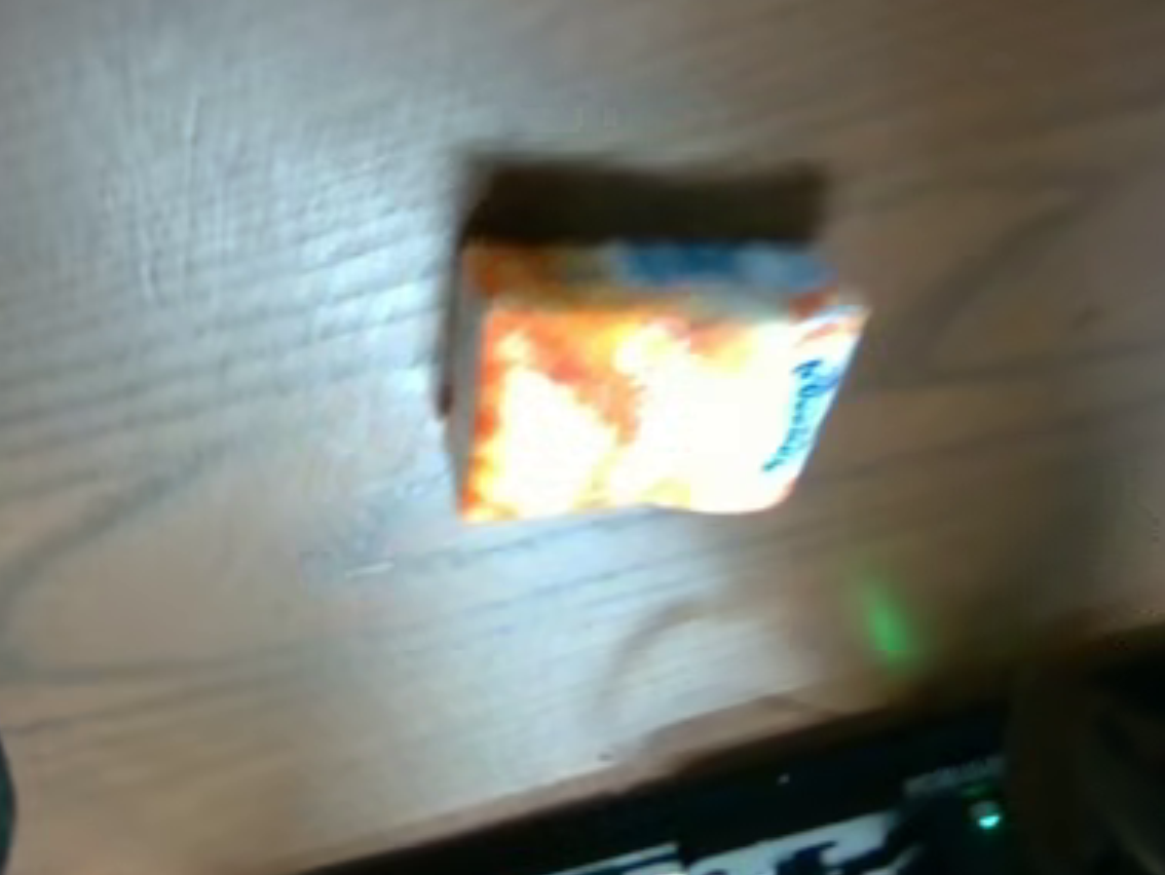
the crinkled packet at (648, 355) maximum length: 7.7 centimeters
the crinkled packet at (648, 355) aperture needed: 5.3 centimeters
the crinkled packet at (648, 355) z-depth: 18.7 centimeters
